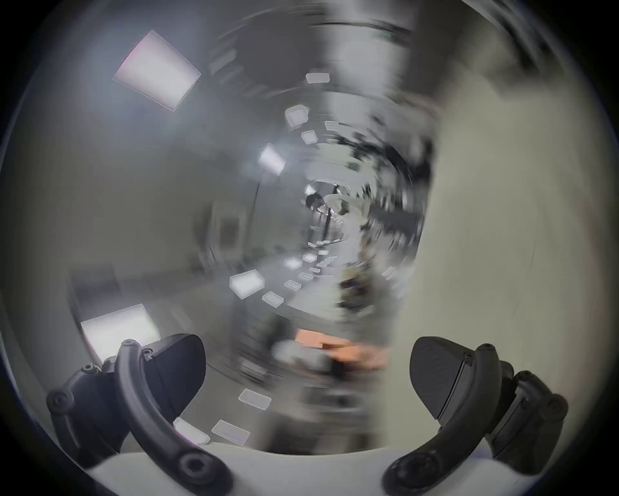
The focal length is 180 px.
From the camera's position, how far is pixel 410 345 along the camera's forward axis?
0.695 meters

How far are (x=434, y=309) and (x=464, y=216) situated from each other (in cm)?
34.0

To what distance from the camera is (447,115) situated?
53.1 cm

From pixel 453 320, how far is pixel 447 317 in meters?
0.041

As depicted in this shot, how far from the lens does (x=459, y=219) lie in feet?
1.491

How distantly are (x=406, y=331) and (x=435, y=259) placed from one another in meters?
0.440

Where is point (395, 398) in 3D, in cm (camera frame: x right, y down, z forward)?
(43.2, 74.9, 65.0)

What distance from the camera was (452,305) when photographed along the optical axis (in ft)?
1.379

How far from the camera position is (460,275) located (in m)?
0.407

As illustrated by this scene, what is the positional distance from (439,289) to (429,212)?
42.8cm

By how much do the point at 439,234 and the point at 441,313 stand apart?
317 millimetres

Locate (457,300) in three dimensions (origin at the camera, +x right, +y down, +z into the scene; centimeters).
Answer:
(41.9, 14.5, 39.4)

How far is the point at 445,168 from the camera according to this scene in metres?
0.597

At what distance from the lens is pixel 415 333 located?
2.220 feet

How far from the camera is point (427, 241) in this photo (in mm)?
754

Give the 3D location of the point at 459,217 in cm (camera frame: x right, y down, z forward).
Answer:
(48.5, -10.2, 45.7)

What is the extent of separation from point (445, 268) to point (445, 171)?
1.369 ft

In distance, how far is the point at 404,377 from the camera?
644 mm
